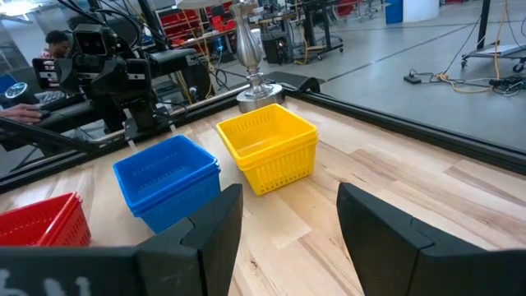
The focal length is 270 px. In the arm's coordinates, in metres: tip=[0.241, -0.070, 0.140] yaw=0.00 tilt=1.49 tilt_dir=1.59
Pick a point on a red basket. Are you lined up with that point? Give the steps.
Red basket: at (41, 223)
Spot straight below the gripper: below the picture
Error right in the picture ≈ -0.344 m
Error up in the picture ≈ 0.190 m
Picture right, in the arm's axes = (cos(yaw), sin(yaw)) = (cos(0.00), sin(0.00)) = (1.000, 0.000)
Picture up, in the arm's axes = (-sin(yaw), cos(yaw)) = (0.000, 1.000)
Move = error right × picture right + error up × picture up = -0.344 × (1.000, 0.000) + 0.190 × (0.000, 1.000) = (-0.344, 0.190) m
Goal = tip + move = (0.241, -0.070) + (-0.344, 0.190) = (-0.103, 0.120) m
Distance to move = √((-0.344)² + 0.190²) = 0.393 m
Lined up (within 0.02 m)? 0.393 ≥ 0.02, so no
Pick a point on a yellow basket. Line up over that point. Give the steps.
Yellow basket: at (269, 136)
Spot straight below the gripper: below the picture
Error right in the picture ≈ -0.032 m
Error up in the picture ≈ 0.363 m
Picture right, in the arm's axes = (cos(yaw), sin(yaw)) = (cos(0.00), sin(0.00)) = (1.000, 0.000)
Picture up, in the arm's axes = (-sin(yaw), cos(yaw)) = (0.000, 1.000)
Move = error right × picture right + error up × picture up = -0.032 × (1.000, 0.000) + 0.363 × (0.000, 1.000) = (-0.032, 0.363) m
Goal = tip + move = (0.241, -0.070) + (-0.032, 0.363) = (0.209, 0.293) m
Distance to move = √((-0.032)² + 0.363²) = 0.364 m
Already lined up (within 0.02 m)? 0.364 ≥ 0.02, so no
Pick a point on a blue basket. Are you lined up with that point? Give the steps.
Blue basket: at (158, 173)
Spot straight below the gripper: below the picture
Error right in the picture ≈ -0.219 m
Error up in the picture ≈ 0.293 m
Picture right, in the arm's axes = (cos(yaw), sin(yaw)) = (cos(0.00), sin(0.00)) = (1.000, 0.000)
Picture up, in the arm's axes = (-sin(yaw), cos(yaw)) = (0.000, 1.000)
Move = error right × picture right + error up × picture up = -0.219 × (1.000, 0.000) + 0.293 × (0.000, 1.000) = (-0.219, 0.293) m
Goal = tip + move = (0.241, -0.070) + (-0.219, 0.293) = (0.022, 0.223) m
Distance to move = √((-0.219)² + 0.293²) = 0.366 m
Lined up (within 0.02 m)? 0.366 ≥ 0.02, so no
